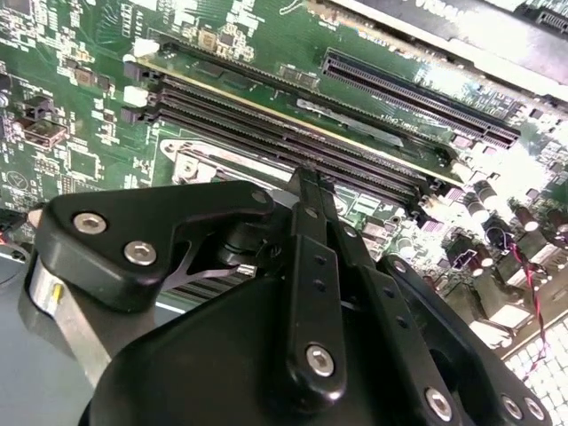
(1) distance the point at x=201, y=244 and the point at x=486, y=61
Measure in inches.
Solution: About 3.5in
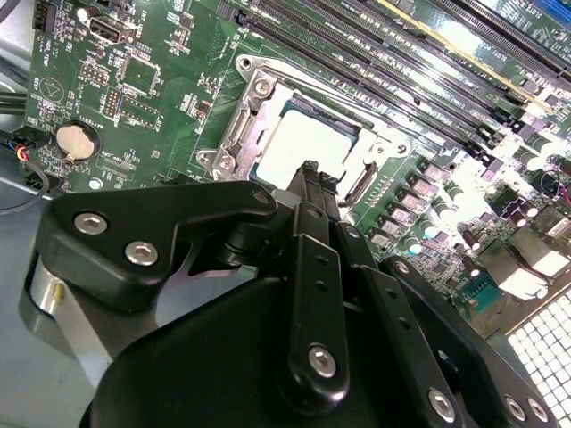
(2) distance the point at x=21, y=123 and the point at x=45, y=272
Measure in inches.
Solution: About 7.4in
